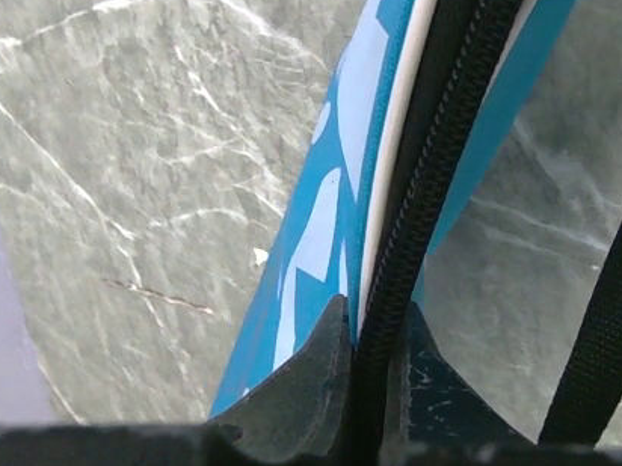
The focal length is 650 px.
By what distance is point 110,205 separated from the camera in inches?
17.76

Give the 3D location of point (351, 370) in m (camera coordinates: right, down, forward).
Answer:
(0.006, 0.021, 0.101)

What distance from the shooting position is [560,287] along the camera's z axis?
0.906ft

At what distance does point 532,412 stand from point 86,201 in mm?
321

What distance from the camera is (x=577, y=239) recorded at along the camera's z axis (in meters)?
0.264

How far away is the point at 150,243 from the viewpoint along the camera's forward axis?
0.440 meters

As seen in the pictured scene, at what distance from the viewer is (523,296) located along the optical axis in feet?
0.948

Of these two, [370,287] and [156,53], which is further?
[156,53]

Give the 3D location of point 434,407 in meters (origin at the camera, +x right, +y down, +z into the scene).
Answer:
(0.016, 0.023, 0.083)

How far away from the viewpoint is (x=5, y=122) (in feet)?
1.614

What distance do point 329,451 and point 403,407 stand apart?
0.018 metres

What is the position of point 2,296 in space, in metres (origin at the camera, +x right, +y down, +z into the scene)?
(-0.244, 0.051, 0.563)

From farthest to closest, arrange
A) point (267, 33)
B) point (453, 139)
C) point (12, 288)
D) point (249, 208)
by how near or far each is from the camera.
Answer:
point (12, 288) → point (249, 208) → point (267, 33) → point (453, 139)

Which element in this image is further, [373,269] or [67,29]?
[67,29]

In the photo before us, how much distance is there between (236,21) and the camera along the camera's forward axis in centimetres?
33.7

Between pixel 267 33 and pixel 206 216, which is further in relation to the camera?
pixel 206 216

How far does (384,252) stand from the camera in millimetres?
104

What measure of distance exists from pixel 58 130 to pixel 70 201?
1.96 inches

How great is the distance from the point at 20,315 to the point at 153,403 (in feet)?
0.499

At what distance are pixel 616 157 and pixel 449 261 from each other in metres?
0.095

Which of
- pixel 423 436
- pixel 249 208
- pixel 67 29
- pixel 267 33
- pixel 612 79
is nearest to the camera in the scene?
pixel 423 436

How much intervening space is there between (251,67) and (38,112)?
19.3cm

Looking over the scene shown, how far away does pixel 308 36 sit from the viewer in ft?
1.027
